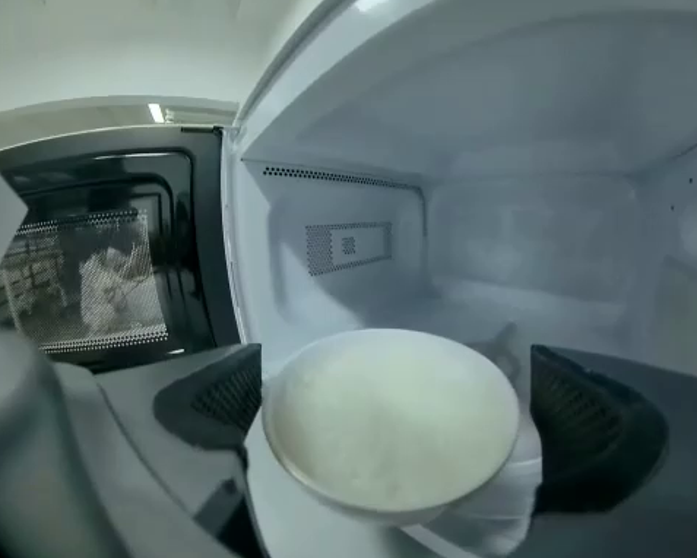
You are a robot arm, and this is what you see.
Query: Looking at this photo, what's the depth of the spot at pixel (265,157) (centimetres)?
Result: 14.4 cm from the camera.
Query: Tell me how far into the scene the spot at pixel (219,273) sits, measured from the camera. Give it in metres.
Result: Somewhere near 0.166 m.
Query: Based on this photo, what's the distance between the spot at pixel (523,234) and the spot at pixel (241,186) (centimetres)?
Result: Best guess: 30.7 cm.
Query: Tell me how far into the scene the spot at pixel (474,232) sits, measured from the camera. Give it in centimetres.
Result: About 27.1 cm.
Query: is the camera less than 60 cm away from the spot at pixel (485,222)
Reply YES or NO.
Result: YES
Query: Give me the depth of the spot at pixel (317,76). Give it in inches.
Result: It's roughly 2.2 in from the lens.
